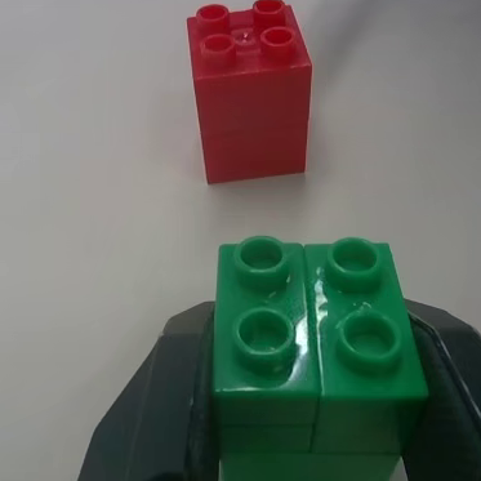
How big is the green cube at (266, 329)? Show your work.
Physical size ≈ 3.0 cm
Endpoints: (266, 237), (266, 424)
Size in pixels = 424 - 237 = 187 px
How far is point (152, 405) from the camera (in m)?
0.063
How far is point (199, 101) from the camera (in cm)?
14.1
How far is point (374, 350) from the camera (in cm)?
7.5
